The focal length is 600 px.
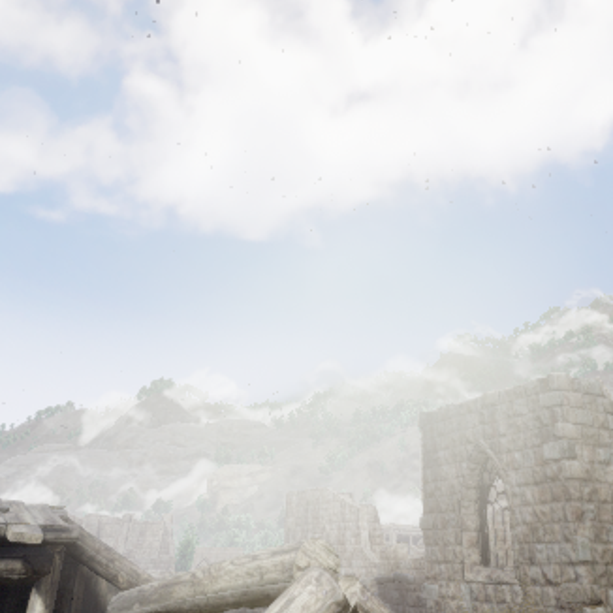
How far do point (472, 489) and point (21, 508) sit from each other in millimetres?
11002

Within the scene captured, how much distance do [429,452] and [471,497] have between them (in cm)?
220

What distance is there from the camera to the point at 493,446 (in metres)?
16.5

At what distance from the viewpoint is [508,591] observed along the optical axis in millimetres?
15310

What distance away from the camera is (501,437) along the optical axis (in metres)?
16.3

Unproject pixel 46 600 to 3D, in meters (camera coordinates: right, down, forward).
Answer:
(-4.38, 5.01, 12.03)

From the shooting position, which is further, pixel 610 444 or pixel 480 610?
pixel 480 610

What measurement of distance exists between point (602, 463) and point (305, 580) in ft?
40.0

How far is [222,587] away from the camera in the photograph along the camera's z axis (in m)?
6.21

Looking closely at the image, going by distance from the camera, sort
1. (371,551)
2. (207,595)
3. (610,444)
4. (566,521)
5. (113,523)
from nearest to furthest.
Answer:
1. (207,595)
2. (566,521)
3. (610,444)
4. (371,551)
5. (113,523)

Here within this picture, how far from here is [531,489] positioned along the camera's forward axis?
1509 cm

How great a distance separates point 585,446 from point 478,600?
4.93 metres

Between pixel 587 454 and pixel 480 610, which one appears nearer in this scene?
pixel 587 454

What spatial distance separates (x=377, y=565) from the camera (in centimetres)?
4281

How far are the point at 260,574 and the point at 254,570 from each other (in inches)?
4.6

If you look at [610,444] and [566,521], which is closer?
[566,521]

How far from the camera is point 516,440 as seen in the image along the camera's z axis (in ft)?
51.8

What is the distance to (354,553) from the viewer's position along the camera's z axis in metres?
45.4

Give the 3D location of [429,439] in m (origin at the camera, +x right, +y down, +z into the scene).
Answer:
(4.00, 4.08, 19.30)

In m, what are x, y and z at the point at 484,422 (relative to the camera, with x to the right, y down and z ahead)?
(5.09, 3.20, 17.04)

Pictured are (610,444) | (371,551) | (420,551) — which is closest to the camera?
(610,444)

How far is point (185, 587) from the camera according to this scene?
276 inches

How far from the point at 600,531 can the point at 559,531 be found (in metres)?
0.92
